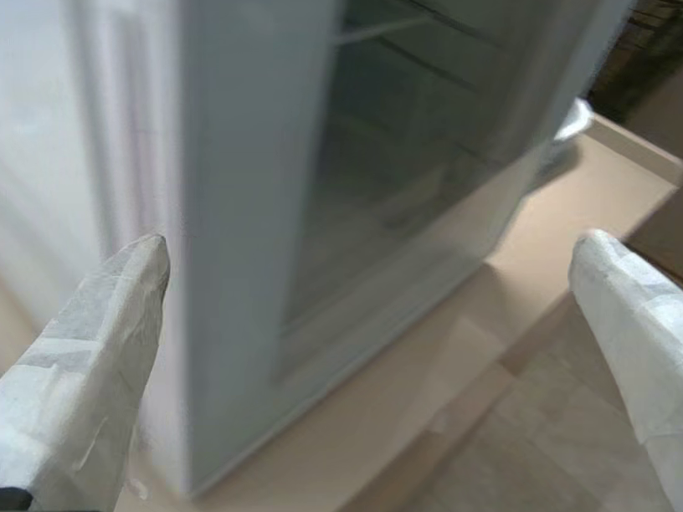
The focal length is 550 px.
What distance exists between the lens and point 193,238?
0.181m

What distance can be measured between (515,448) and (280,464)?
50.11 inches

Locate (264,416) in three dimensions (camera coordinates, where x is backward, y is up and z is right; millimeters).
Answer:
(-333, -100, -48)

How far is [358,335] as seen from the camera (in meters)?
0.393

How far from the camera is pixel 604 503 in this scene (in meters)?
1.416

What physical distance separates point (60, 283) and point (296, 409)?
17.6 centimetres

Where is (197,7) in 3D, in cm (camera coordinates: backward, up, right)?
(-13.4, 6.1, -3.5)

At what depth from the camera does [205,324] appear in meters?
0.215

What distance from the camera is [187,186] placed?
6.54 inches

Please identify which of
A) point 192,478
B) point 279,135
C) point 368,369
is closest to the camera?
point 279,135

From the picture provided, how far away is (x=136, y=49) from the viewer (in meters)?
0.148

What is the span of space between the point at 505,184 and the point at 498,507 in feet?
3.797

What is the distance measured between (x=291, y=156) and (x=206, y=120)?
4.2 cm

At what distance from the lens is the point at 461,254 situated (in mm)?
470

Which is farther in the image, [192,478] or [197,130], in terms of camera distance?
[192,478]

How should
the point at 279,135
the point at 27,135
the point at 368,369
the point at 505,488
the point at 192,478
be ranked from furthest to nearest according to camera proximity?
the point at 505,488 → the point at 368,369 → the point at 192,478 → the point at 27,135 → the point at 279,135

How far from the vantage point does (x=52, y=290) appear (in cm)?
32.6

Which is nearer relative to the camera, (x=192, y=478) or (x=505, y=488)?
(x=192, y=478)

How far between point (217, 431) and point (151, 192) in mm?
159

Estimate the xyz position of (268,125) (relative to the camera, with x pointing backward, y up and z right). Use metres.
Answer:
(-0.176, 0.042, -0.024)

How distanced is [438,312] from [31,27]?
40.0 centimetres

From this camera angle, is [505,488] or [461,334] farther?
[505,488]

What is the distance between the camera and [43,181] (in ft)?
0.819
